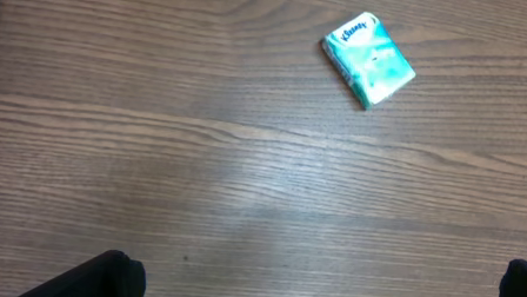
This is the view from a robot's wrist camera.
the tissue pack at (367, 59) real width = 6 cm
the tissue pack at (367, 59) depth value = 34 cm
